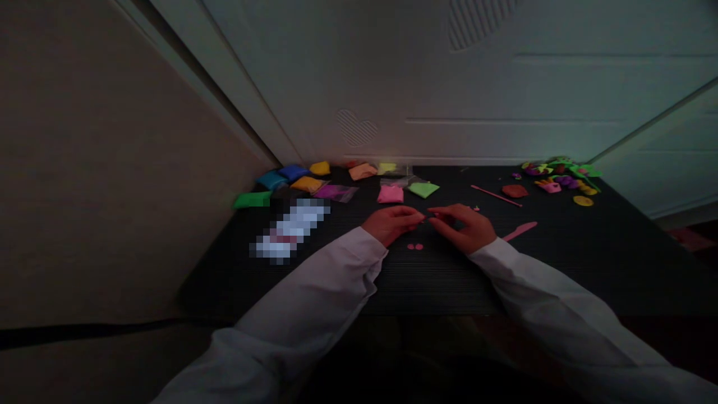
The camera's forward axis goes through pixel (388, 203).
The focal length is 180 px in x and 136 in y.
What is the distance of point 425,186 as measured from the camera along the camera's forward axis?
0.379 m

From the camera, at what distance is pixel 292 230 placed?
31.0 cm

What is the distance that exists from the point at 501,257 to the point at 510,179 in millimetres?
284

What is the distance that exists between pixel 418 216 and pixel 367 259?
104 millimetres

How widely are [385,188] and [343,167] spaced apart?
13.3 centimetres

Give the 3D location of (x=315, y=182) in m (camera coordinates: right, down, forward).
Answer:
(-0.156, -0.059, 0.378)

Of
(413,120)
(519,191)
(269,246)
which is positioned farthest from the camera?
(413,120)

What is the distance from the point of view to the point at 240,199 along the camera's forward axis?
34.5 cm

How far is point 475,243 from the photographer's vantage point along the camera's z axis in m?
0.233

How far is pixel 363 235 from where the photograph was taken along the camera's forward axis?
241mm

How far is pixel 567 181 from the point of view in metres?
0.390

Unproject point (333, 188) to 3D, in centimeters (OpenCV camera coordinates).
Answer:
(-11.3, -4.0, 36.3)

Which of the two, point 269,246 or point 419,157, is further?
point 419,157

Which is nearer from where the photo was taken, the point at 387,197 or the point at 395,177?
the point at 387,197

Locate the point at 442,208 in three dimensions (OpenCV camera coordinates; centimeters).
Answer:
(7.6, 1.0, 25.2)

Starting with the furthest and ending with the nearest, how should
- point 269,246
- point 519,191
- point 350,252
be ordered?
point 519,191 → point 269,246 → point 350,252

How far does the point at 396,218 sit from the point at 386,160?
248 mm

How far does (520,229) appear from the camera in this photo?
0.319 m

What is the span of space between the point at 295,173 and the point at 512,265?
1.429ft

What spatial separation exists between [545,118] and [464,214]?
0.447 meters

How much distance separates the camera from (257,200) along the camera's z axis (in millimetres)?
352

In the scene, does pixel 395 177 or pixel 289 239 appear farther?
pixel 395 177

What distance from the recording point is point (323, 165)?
0.414 meters
